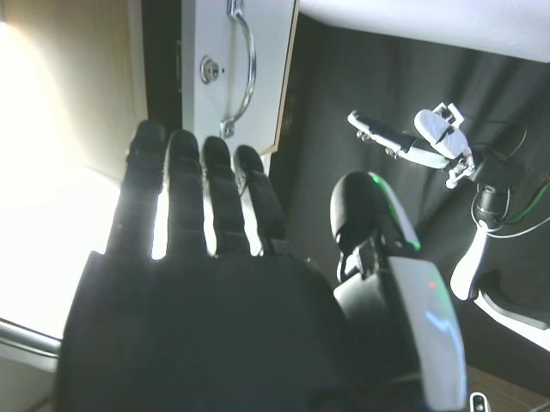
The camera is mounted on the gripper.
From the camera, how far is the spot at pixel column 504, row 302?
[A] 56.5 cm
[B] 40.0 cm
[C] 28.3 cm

[A] 56.5 cm

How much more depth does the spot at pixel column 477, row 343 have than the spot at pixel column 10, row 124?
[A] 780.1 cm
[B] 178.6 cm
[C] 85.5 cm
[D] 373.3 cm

[C] 85.5 cm

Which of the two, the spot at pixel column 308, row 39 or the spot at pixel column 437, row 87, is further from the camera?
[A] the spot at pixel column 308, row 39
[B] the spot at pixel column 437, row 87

[A] the spot at pixel column 308, row 39

